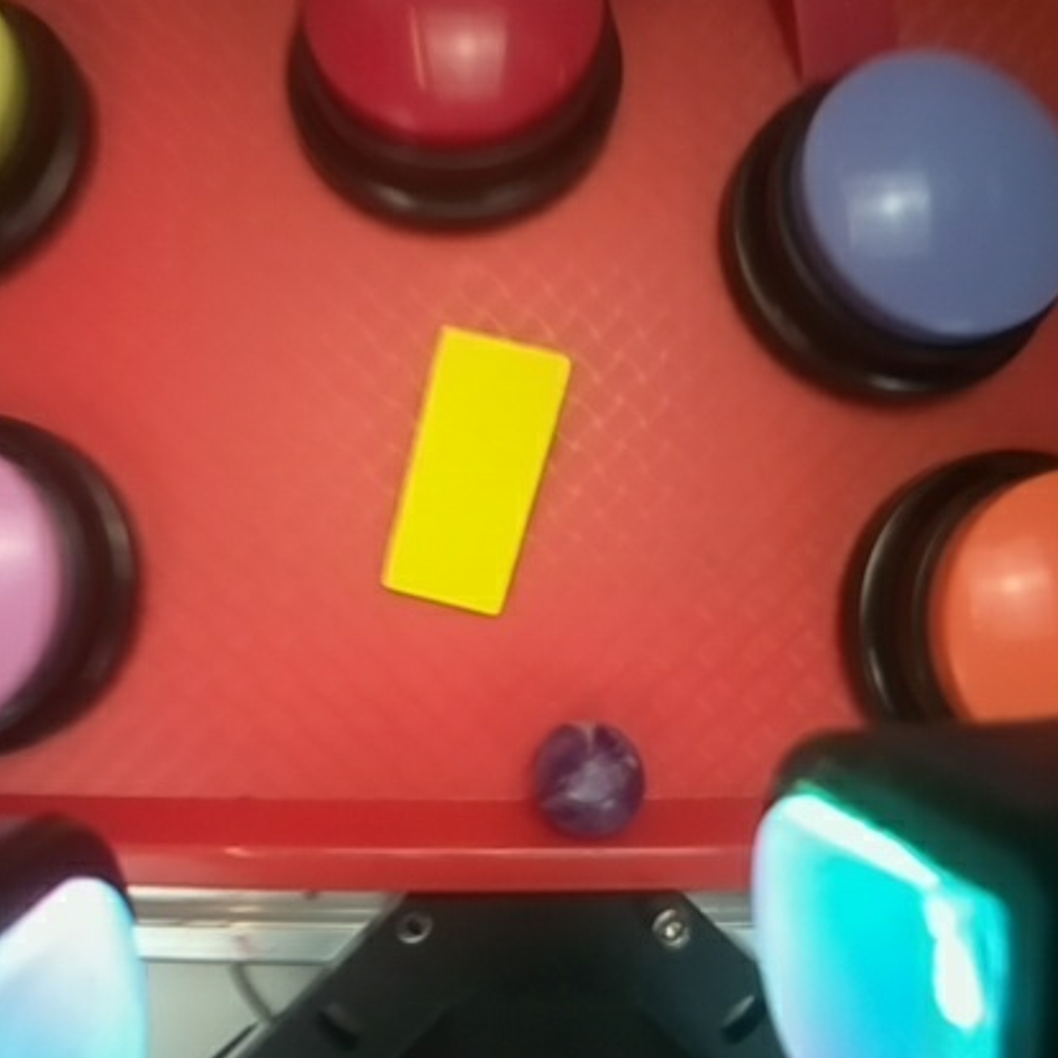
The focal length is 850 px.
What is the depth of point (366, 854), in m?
0.195
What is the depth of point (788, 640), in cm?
21.1
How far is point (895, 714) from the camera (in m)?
0.197
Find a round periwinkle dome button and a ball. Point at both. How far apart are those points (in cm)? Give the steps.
Round periwinkle dome button: at (936, 167), depth ≈ 18.2 cm
Ball: at (591, 775), depth ≈ 18.5 cm
Offset in the image plane ≈ 15.7 cm
Depth offset = 18.5 − 18.2 = 0.3 cm
Straight-line distance = √(offset in the image plane² + depth offset²) = √(15.7² + 0.3²) = 15.7 cm
